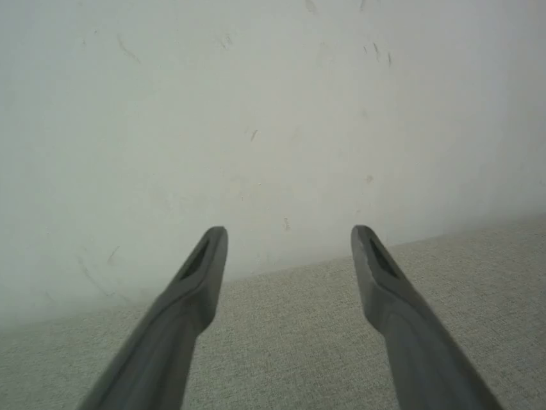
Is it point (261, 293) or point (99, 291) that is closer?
point (261, 293)

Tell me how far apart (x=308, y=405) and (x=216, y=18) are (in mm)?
360

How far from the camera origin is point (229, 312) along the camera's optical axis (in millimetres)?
281

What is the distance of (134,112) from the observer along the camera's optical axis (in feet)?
1.18

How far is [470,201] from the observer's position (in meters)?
0.50

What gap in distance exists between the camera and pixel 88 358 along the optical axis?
10.43 inches

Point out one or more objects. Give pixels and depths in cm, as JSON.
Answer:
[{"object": "pale wall", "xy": [275, 95], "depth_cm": 37.9}]

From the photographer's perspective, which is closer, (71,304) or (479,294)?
(479,294)

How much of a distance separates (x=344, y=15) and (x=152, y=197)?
321mm

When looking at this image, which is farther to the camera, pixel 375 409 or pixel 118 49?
pixel 118 49

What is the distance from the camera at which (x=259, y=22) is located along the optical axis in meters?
0.34

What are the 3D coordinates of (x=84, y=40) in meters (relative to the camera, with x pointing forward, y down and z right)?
(0.322, -0.167, -0.192)

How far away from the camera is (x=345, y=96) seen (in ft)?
1.30

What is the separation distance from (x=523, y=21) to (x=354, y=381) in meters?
0.53

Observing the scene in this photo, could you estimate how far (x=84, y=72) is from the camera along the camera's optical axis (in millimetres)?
334

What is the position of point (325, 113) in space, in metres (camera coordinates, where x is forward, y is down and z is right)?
(0.400, -0.118, 0.068)

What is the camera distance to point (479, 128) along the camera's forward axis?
1.488ft

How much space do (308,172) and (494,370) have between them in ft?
0.99
